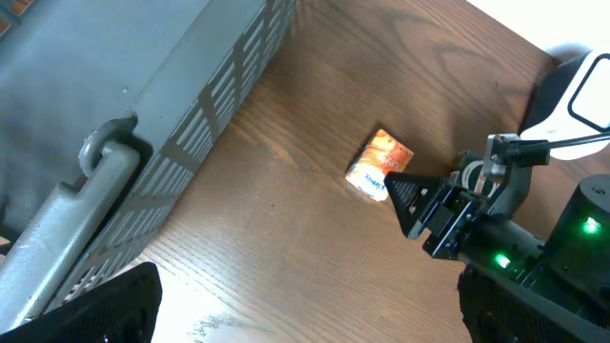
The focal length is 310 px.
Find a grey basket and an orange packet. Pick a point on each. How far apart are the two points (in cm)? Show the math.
Grey basket: pixel (168, 70), depth ≈ 17.3 cm
Orange packet: pixel (386, 155), depth ≈ 37.4 cm
Difference in the image plane ≈ 17.8 cm
Depth difference = 37.4 - 17.3 = 20.1 cm
Distance = √(difference in the image plane² + depth difference²) = √(17.8² + 20.1²) = 26.8 cm
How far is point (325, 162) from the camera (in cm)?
39.2
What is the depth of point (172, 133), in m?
0.17
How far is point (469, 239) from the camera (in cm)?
26.9
